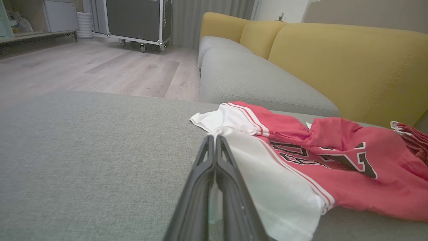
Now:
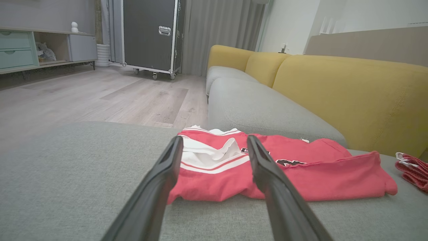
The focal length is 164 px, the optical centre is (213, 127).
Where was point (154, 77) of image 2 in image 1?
[142, 49]
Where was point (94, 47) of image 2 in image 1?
[74, 16]
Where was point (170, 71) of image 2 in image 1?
[159, 42]
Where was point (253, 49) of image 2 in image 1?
[249, 18]
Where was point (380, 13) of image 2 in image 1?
out of view
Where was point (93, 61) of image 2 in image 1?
[74, 32]
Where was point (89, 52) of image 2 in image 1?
[68, 22]
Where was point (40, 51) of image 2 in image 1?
[14, 21]
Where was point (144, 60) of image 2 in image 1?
[132, 30]
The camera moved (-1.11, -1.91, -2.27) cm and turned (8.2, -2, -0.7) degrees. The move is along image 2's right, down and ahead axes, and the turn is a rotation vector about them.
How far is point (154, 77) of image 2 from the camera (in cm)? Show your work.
Match in image 1: (142, 49)
Lens distortion: small
With the camera's turn undone = (142, 49) rotated by (-8.2, 2, 0.7) degrees = (153, 76)
Parallax in x = 153 - 154 = -1 px, too small to triangulate
Depth by eye: about 250.2 cm
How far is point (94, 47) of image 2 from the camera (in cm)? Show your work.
Match in image 1: (74, 16)
Lens distortion: too large to triangulate
Depth by eye: about 230.5 cm
